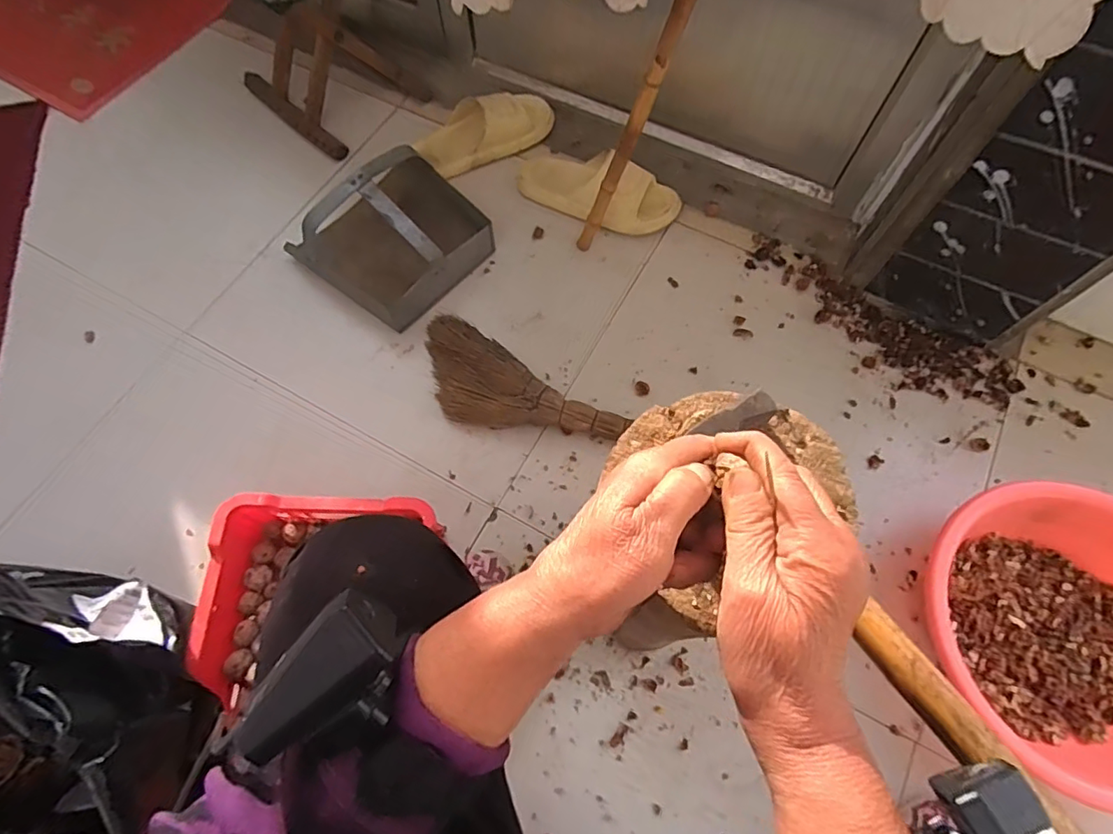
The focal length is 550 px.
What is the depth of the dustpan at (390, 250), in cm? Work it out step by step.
Edges: (335, 187), (449, 292)
True size across the line of sight ≈ 25.2 cm
Size in the image = √((449 − 335)² + (292 − 187)²) = 155 px
Distance from the camera = focal length × true size ÷ size in the image = 550 × 25.2 ÷ 155 = 89.4 cm
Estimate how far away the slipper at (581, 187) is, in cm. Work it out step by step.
Edges: (524, 161), (677, 216)
True size across the line of sight ≈ 28.8 cm
Size in the image = √((677 − 524)² + (216 − 161)²) = 163 px
Distance from the camera = focal length × true size ÷ size in the image = 550 × 28.8 ÷ 163 = 97.2 cm
